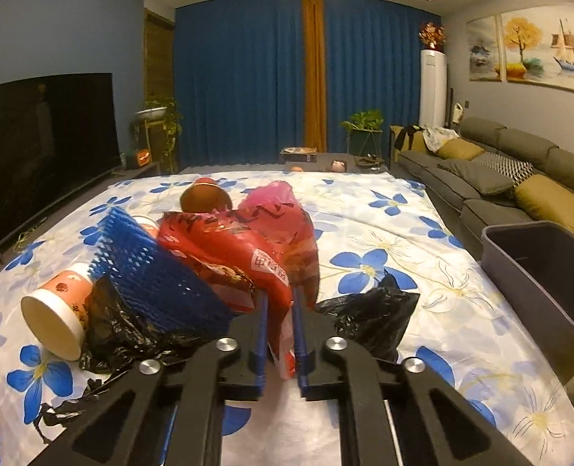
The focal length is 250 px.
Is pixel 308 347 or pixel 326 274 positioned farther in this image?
pixel 326 274

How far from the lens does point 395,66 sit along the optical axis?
2.479 meters

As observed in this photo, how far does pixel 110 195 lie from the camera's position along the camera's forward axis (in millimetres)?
529

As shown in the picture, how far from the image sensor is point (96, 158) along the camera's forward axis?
4.650 feet

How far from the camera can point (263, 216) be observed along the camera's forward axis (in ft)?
0.514

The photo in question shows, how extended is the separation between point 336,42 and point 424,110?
1.370 metres

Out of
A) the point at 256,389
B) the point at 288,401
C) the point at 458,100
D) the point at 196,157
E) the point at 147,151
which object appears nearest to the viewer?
the point at 256,389

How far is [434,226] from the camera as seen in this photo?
14.66 inches

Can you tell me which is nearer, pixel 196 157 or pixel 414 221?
pixel 414 221

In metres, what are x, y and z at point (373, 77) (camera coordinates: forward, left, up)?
(2.591, -1.082, 1.931)

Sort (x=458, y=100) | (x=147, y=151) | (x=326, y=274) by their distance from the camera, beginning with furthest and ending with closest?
(x=458, y=100), (x=147, y=151), (x=326, y=274)

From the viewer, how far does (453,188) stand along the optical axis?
4.490 ft

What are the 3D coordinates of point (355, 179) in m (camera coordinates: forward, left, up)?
(0.572, -0.162, 0.125)

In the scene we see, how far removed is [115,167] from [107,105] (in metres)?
0.518

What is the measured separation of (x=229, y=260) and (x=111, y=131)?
2.079 m

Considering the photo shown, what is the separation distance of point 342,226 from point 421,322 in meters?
0.197

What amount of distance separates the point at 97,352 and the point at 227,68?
3.318 meters

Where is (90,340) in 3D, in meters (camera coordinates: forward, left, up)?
(0.154, 0.168, -0.092)

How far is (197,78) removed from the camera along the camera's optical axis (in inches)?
104.62

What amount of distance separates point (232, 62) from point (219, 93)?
440mm

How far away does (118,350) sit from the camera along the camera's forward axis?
15.1 cm

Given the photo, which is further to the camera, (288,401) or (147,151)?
(147,151)

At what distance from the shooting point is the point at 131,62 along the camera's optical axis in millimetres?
1705
